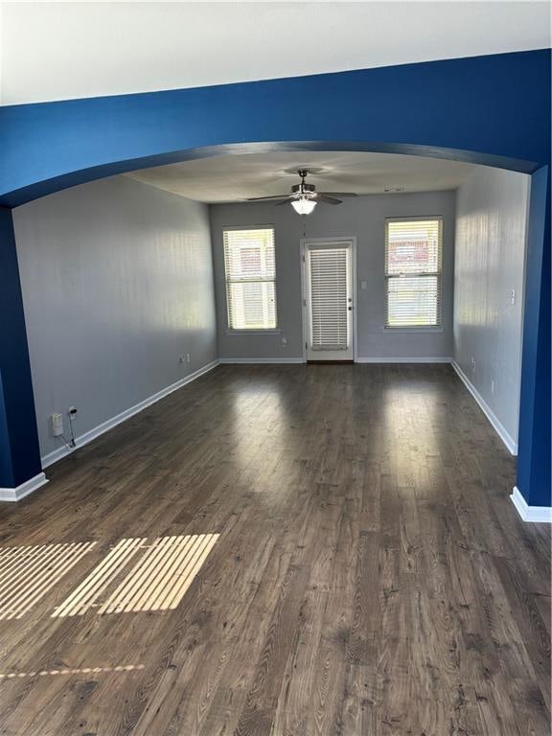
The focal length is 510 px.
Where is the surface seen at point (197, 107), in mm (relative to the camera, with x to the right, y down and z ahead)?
(-444, -1480, 2928)

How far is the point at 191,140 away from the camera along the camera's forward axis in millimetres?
2930

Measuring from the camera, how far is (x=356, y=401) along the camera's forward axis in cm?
580

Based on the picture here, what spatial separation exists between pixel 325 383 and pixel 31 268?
154 inches

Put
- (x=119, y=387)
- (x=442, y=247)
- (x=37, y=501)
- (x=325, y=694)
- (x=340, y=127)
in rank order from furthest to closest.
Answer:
(x=442, y=247) > (x=119, y=387) > (x=37, y=501) > (x=340, y=127) > (x=325, y=694)

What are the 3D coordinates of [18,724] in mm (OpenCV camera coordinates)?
(-868, 1204, 1736)

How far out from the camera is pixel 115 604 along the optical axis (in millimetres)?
2365

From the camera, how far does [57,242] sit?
432 centimetres

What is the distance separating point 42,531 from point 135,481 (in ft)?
2.67

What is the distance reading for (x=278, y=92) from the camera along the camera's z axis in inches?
111

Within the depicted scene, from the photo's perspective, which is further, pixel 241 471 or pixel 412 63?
pixel 241 471

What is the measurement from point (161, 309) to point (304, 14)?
14.8ft

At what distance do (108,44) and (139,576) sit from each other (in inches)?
100

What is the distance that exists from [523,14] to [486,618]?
257 centimetres

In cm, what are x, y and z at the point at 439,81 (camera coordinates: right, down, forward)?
(85, -149, 268)

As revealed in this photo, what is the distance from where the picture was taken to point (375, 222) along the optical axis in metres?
7.75

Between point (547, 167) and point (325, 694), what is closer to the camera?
point (325, 694)

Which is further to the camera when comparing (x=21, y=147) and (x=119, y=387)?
(x=119, y=387)

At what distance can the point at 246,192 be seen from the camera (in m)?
6.82

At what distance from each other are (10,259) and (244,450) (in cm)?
227

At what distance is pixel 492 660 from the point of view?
6.37 feet

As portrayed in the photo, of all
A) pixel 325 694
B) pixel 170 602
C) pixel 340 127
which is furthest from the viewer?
pixel 340 127

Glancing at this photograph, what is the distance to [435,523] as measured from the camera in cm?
298
